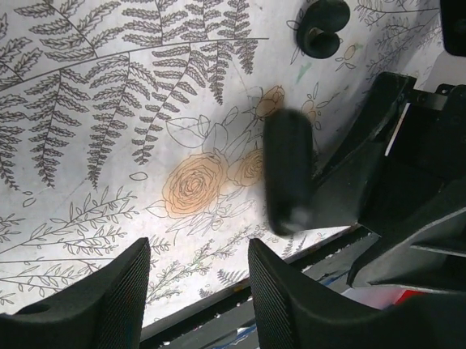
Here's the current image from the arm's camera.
Query: How far is the floral cloth at [64, 115] from where the fingertips are? Use a full sentence.
Result: Measured from the fingertips, the floral cloth at [64, 115] is 2.9 inches away.
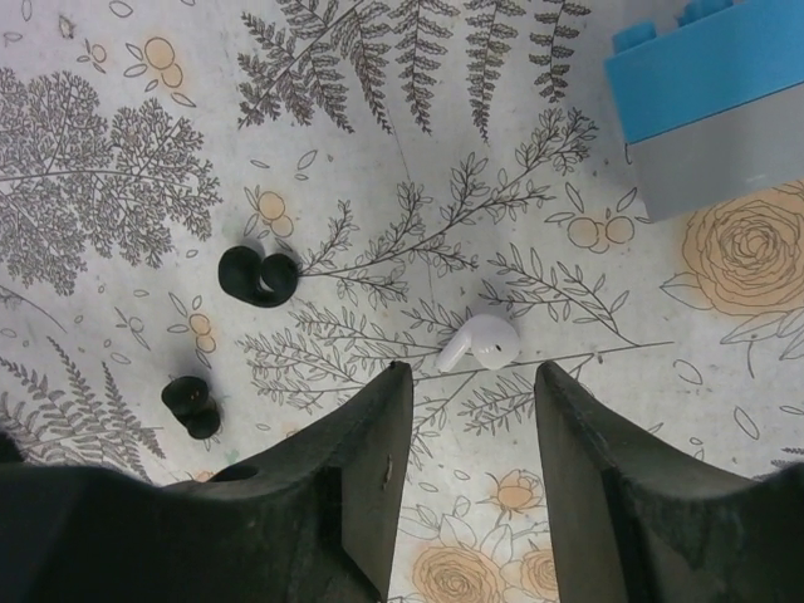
Query: How far is the white earbud at [488, 338] from where the fingertips are? Use a full sentence.
Result: Measured from the fingertips, the white earbud at [488, 338] is 1.3 inches away.
